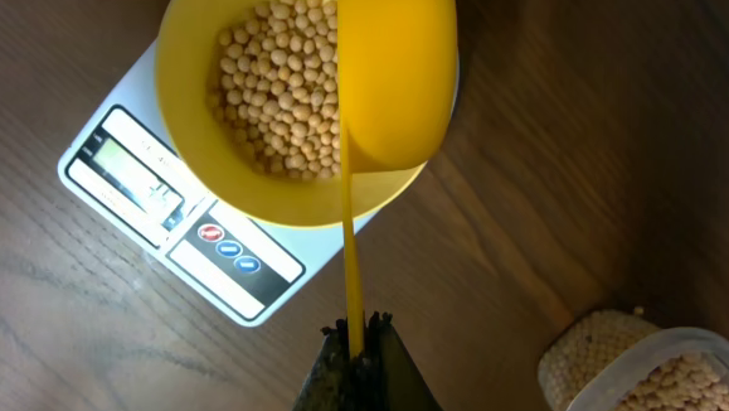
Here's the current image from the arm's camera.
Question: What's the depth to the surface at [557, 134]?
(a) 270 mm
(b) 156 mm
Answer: a

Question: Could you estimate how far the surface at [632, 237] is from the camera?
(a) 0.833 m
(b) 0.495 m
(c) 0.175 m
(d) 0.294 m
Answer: d

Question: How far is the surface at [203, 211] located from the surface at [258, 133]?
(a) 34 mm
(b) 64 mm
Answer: b

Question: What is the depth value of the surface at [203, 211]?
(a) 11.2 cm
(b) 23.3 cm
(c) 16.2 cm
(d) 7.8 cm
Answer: b

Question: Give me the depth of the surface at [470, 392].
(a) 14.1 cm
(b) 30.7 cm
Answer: b

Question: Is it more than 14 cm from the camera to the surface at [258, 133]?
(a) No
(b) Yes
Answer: b

